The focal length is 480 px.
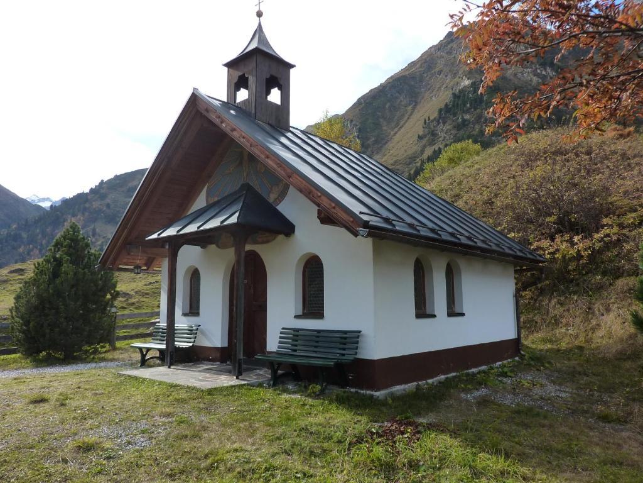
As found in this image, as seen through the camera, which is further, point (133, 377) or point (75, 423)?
point (133, 377)

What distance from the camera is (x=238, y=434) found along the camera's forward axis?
530 cm

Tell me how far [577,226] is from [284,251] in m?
11.2

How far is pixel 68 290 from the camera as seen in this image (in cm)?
1187

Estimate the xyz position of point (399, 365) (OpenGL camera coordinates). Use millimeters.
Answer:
(1265, -2013, -7758)

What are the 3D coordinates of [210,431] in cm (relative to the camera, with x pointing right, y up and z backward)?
(-126, -216, -541)

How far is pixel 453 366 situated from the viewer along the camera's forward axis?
9.13 metres

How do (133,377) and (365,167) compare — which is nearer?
(133,377)

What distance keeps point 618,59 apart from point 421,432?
14.2 feet

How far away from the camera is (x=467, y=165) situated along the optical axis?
28.2m

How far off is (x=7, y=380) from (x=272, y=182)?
20.8ft

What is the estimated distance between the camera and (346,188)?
786 cm

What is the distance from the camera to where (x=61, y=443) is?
5.07 m

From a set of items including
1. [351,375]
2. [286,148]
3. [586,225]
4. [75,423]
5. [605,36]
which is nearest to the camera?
[605,36]

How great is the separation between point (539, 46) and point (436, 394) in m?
5.22

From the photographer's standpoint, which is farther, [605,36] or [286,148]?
[286,148]

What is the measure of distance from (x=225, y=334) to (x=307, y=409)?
4321mm

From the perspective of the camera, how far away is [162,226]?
12.1 m

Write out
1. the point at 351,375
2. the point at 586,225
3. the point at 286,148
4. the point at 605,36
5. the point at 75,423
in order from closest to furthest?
1. the point at 605,36
2. the point at 75,423
3. the point at 351,375
4. the point at 286,148
5. the point at 586,225

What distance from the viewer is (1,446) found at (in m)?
4.96

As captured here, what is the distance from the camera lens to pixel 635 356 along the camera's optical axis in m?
10.2

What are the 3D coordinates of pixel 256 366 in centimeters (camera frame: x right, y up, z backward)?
(-130, -248, -948)

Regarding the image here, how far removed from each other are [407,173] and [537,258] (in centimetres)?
5448
